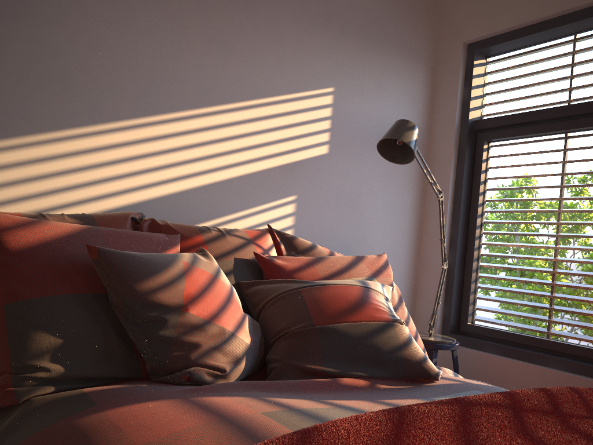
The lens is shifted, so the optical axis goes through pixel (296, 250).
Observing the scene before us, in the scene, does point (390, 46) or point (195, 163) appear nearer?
point (195, 163)

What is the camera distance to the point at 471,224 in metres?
3.31

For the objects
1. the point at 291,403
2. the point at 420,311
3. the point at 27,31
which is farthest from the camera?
the point at 420,311

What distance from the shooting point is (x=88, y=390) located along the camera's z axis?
133 cm

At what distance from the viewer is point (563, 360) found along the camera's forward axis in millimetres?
2717

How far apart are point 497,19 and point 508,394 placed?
105 inches

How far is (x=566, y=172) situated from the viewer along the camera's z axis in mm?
2896

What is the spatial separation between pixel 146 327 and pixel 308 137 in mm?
1676

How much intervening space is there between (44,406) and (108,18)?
5.40ft

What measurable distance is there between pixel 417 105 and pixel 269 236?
156 centimetres

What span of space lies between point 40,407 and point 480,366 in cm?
249

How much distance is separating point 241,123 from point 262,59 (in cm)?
36

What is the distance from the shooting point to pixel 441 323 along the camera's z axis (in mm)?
3339

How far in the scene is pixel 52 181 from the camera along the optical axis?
208 centimetres

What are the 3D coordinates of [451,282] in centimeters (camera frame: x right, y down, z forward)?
(100, 20, 331)

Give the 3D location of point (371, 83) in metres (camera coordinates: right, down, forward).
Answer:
(0.45, -1.01, 3.10)

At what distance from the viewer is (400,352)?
1708 mm

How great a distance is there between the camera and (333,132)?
2.95m

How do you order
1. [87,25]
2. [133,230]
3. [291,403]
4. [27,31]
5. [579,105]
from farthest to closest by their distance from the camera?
[579,105] → [87,25] → [27,31] → [133,230] → [291,403]

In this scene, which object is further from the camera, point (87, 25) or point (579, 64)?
point (579, 64)

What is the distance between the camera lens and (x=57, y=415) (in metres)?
1.21

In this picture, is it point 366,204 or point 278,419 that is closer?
point 278,419

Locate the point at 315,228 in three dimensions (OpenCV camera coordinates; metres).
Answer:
(0.11, -0.13, 2.91)
